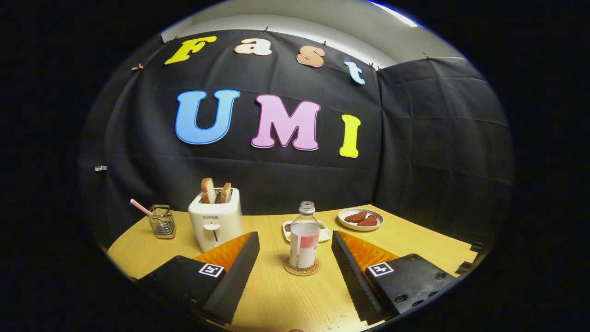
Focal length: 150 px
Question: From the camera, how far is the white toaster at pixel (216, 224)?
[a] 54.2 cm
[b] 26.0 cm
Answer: [b]

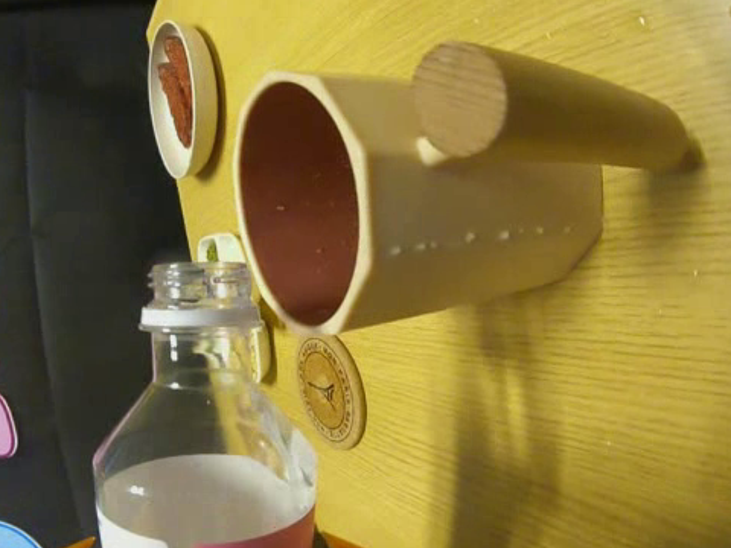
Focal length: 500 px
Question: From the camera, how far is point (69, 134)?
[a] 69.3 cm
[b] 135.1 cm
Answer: [a]

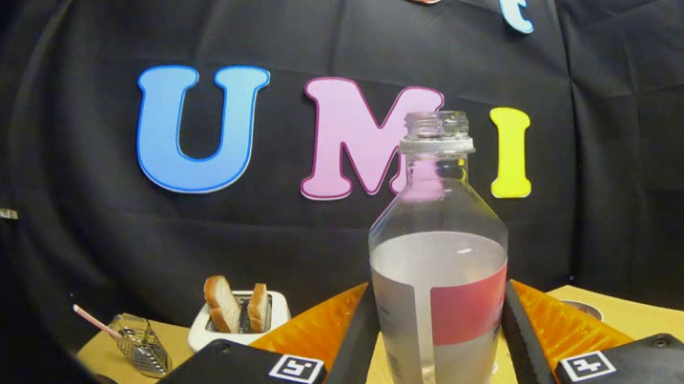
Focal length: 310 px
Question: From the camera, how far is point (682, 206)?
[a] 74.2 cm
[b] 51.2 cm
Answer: [b]

